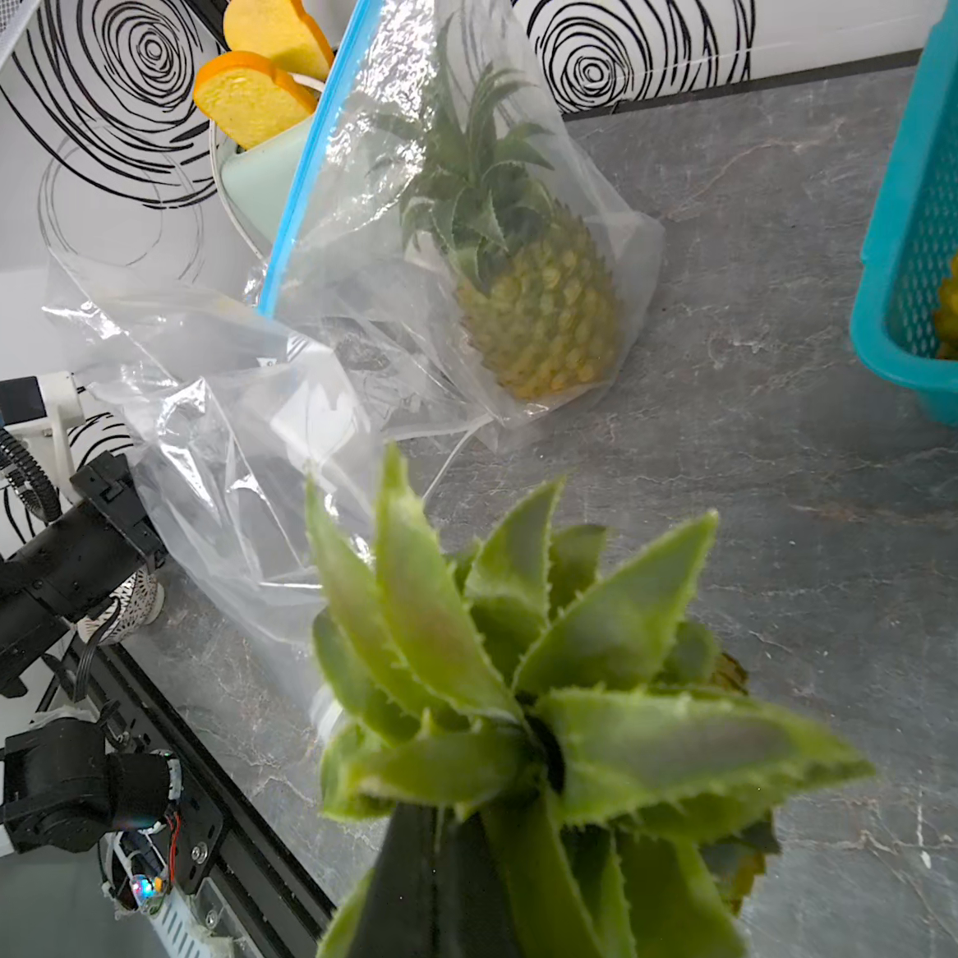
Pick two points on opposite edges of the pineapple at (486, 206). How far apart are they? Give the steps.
Actual size ~ 21.3 cm
Opposite edges: (432, 79), (565, 390)
Apparent size = sqrt((565 - 432)**2 + (390 - 79)**2) = 338 px
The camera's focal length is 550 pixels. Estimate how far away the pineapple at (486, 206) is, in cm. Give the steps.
Depth = focal length * actual size / apparent size = 550 * 21.3 / 338 = 34.7 cm
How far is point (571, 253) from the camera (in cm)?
35.5
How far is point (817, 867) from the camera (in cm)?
28.3
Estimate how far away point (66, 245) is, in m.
0.650
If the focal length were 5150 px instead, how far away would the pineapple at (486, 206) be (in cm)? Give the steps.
Depth = focal length * actual size / apparent size = 5150 * 21.3 / 338 = 324.5 cm
